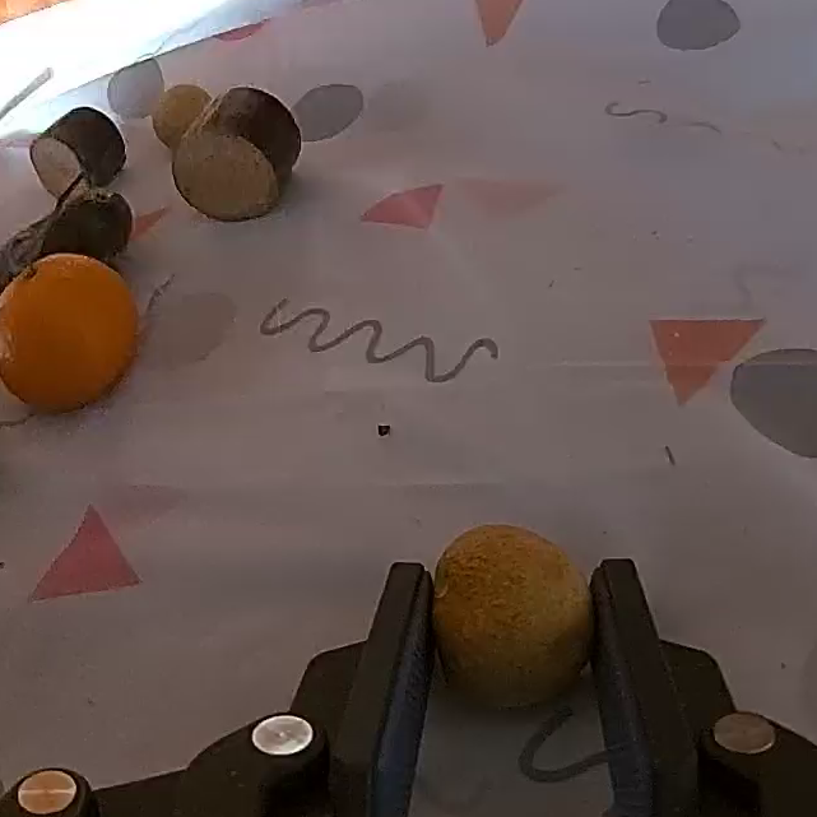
Prompt: Which is wider when you consider the real objects, the orange at [63, 334] or the round fruit at [509, 593]?
Response: The orange

Prompt: For the round fruit at [509, 593], the stationary target, which direction must the orange at [63, 334] be moved horizontally in the image?
Response: Right

Prompt: Looking at the round fruit at [509, 593], would the orange at [63, 334] have to come closer to the camera or go farther from it to end up there?
Response: Closer

Prompt: Which way, up or down in the image, would the orange at [63, 334] have to slide to end up at the round fruit at [509, 593]?
Response: Down

